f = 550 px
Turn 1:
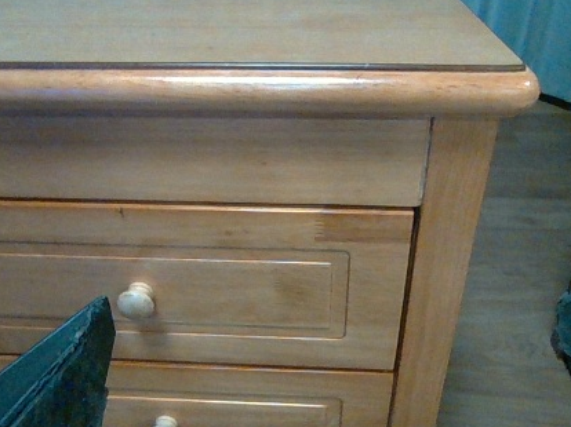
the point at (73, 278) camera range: 371mm
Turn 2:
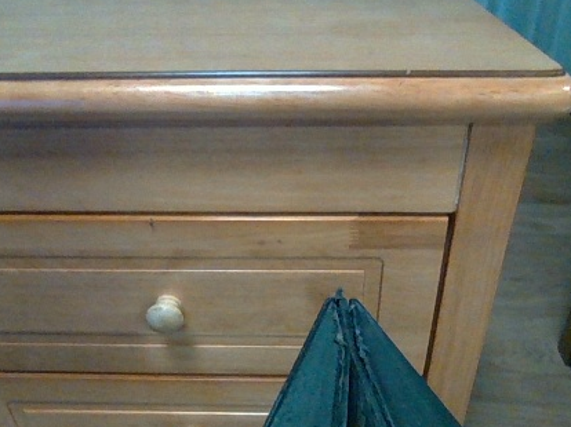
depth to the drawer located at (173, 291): 376mm
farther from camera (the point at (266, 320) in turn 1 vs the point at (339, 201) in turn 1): the point at (266, 320) in turn 1
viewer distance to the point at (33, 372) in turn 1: 77mm
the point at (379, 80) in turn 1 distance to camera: 279mm
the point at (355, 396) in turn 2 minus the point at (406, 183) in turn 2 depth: -239mm
